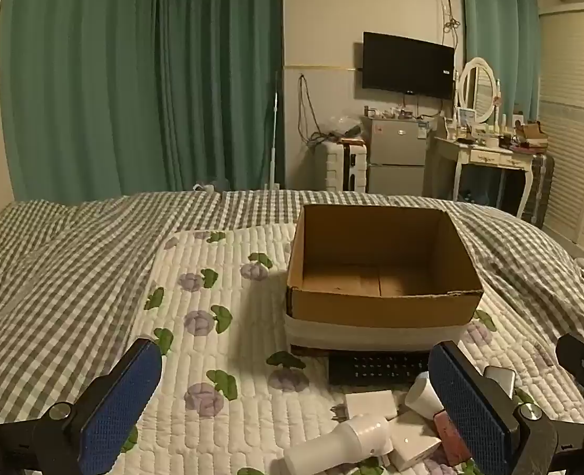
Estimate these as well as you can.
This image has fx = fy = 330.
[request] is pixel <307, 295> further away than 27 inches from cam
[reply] no
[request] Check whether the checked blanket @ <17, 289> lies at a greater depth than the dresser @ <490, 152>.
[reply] no
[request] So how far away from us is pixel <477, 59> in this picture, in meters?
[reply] Roughly 1.956 meters.
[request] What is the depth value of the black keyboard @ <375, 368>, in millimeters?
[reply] 349 millimeters or so.
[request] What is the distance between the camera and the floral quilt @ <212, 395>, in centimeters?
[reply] I'd say 30.6 centimeters.
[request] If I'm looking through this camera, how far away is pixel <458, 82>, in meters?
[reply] Maybe 2.064 meters.
